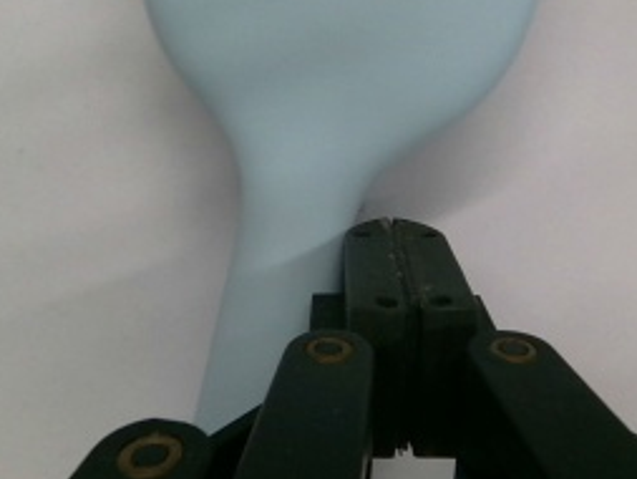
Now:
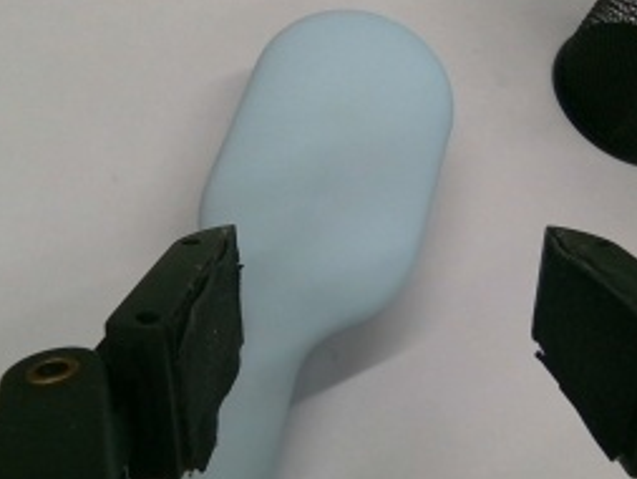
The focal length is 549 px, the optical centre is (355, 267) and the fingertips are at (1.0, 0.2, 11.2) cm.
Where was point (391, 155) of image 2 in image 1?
out of view
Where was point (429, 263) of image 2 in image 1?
[532, 72]
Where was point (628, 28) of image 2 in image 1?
out of view
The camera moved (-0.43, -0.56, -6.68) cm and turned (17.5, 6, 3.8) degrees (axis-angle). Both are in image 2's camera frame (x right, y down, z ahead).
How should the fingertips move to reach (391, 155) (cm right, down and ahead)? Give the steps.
Match in image 1: out of view, so can't triangulate
Depth by eye ≈ 18.2 cm
Right of the camera = (x − centre x) × depth ÷ focal length = (391 − 355) × 18.2 ÷ 549 = 1.2 cm
Down from the camera = (y − centre y) × depth ÷ focal length = (155 − 267) × 18.2 ÷ 549 = -3.7 cm
From the fingertips = (right, down, depth) − fingertips = (1.2, -3.7, 18.2) − (1.0, 0.2, 11.2) = (0.2, -3.9, 7.0) cm
Would the fingertips close on that exact spot? no
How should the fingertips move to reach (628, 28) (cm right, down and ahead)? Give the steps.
Match in image 1: out of view, so can't triangulate
Depth by eye ≈ 21.3 cm
Right of the camera ≈ 10.7 cm
Down from the camera ≈ -9.4 cm
From the fingertips = (right, down, depth) − fingertips = (10.7, -9.4, 21.3) − (1.0, 0.2, 11.2) = (9.7, -9.6, 10.1) cm
Would the fingertips close on that exact spot? no
